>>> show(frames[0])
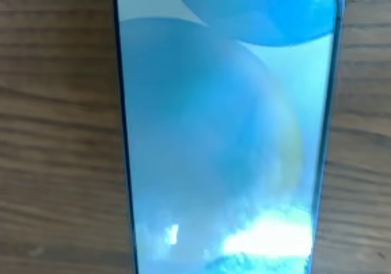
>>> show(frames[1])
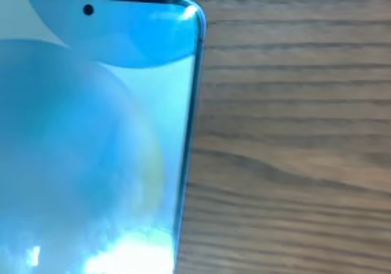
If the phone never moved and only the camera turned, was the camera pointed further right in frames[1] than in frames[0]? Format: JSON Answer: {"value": "yes"}
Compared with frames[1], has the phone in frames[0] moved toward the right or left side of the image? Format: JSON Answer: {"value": "right"}
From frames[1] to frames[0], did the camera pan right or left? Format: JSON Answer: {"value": "left"}
